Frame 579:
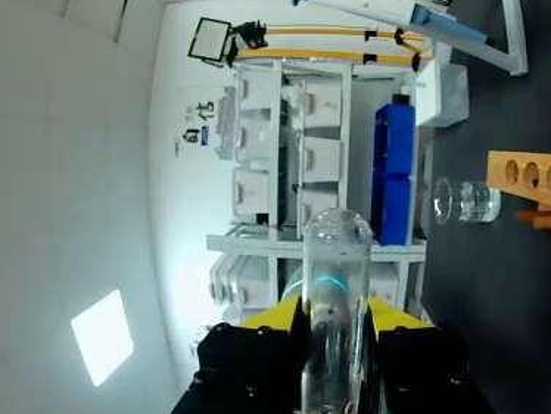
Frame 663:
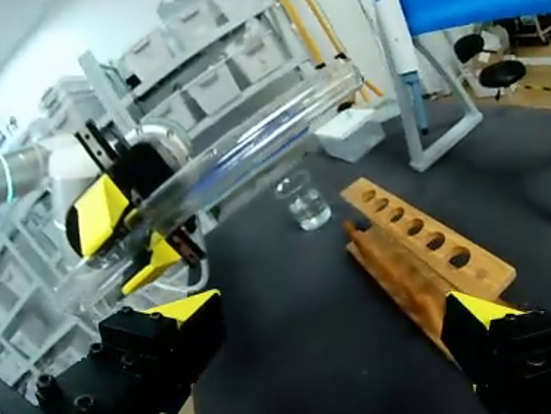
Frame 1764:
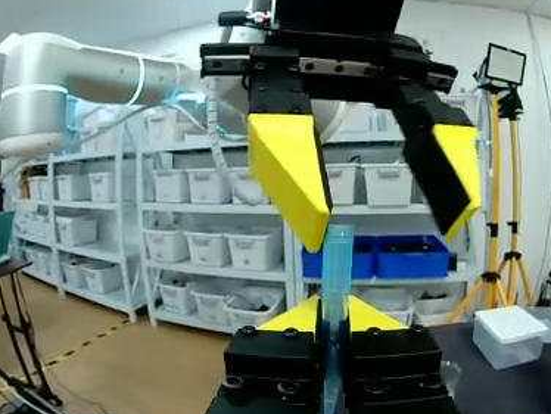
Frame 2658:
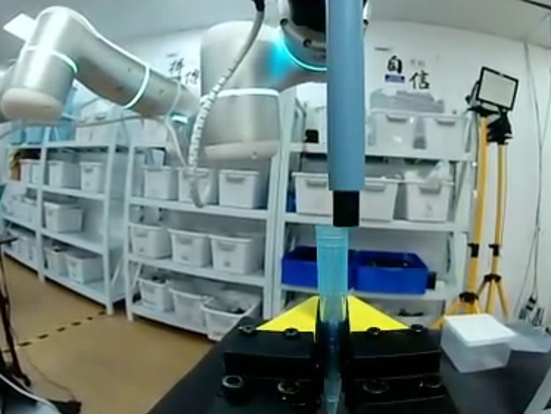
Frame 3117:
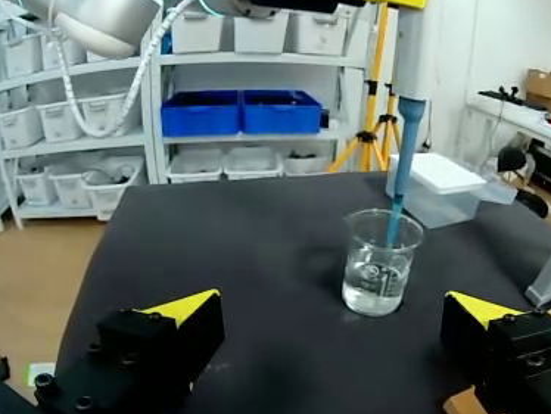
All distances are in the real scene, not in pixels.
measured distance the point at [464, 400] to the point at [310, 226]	0.29 meters
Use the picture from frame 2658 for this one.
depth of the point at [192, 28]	2.69 meters
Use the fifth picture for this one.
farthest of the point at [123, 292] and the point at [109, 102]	The point at [109, 102]
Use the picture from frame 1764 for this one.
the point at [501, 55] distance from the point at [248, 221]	2.10 meters
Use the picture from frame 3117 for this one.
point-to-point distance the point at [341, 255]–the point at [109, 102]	1.56 meters
